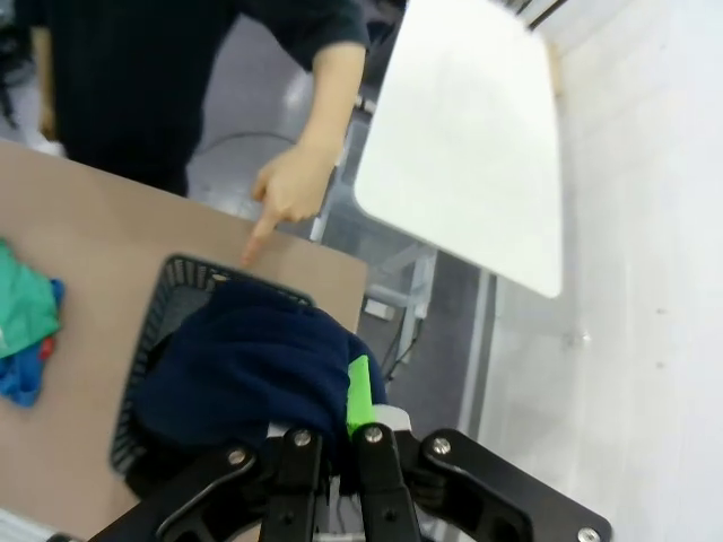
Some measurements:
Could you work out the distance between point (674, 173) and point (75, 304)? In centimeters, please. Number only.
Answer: 176.6
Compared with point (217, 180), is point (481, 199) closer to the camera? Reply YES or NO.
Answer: YES
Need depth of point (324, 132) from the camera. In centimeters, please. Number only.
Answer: 45.8
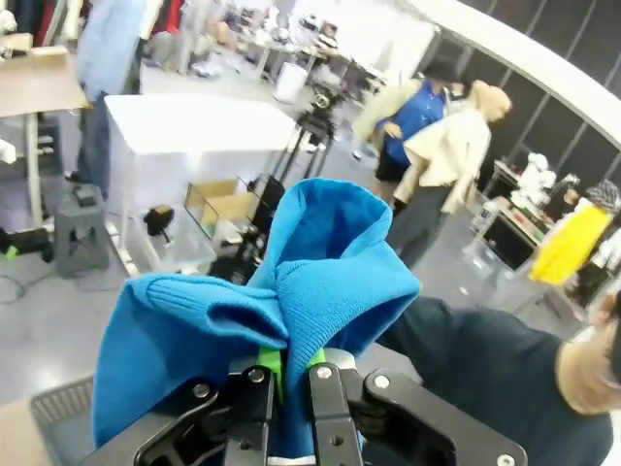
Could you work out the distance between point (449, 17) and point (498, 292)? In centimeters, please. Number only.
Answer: 537.7
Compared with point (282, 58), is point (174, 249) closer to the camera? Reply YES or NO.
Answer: YES
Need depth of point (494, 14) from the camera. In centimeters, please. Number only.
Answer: 469.5
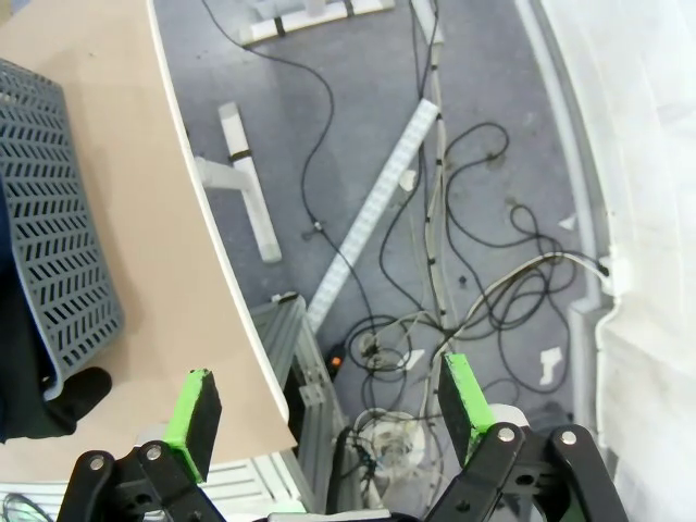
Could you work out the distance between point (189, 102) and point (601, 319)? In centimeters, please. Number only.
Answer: 157.8
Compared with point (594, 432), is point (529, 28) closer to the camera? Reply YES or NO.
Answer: YES
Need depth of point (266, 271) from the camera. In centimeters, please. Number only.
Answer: 124.5
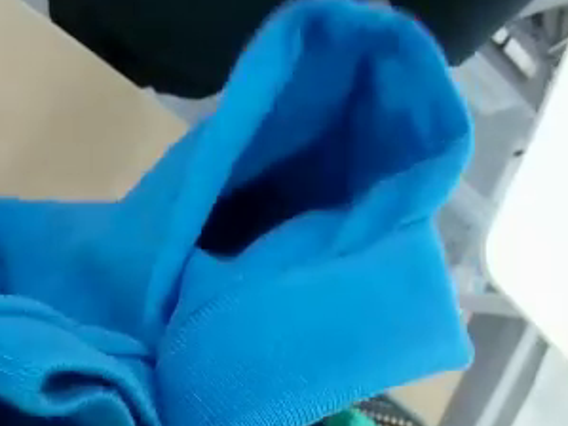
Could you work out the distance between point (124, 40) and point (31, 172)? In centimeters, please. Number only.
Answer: 23.5
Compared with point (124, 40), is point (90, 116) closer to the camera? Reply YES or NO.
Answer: YES
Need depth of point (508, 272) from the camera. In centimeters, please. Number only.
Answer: 90.2
